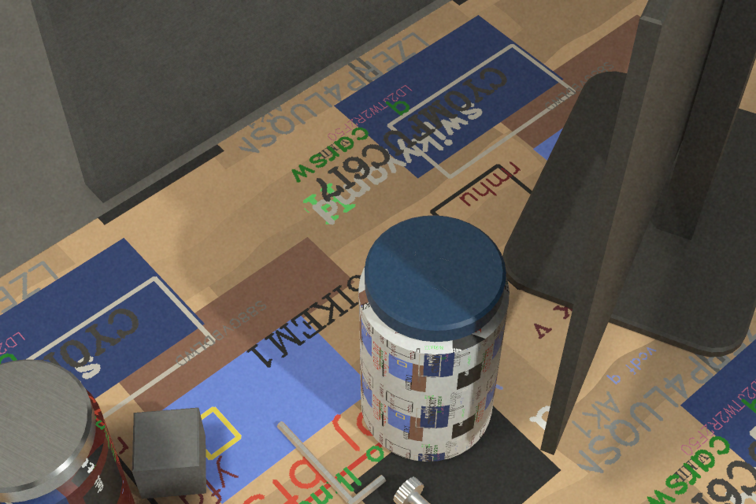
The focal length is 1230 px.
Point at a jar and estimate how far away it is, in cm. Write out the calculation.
Pixel: (431, 335)
Endpoints: (360, 338), (502, 338)
Span in pixels = 502 − 360 = 142 px
Real span ≈ 7.9 cm
Depth = focal length × real span / span in pixels = 1230 × 7.9 / 142 = 68.4 cm
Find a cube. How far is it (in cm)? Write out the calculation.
Pixel: (169, 453)
Endpoints: (165, 410), (172, 495)
Span in pixels = √((172 − 165)² + (495 − 410)²) = 85 px
Real span ≈ 5.2 cm
Depth = focal length × real span / span in pixels = 1230 × 5.2 / 85 = 75.2 cm
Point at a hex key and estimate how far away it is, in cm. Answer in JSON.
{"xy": [327, 472], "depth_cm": 75.2}
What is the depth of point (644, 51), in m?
0.433
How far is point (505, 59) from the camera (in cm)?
96.9
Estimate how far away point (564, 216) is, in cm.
86.4
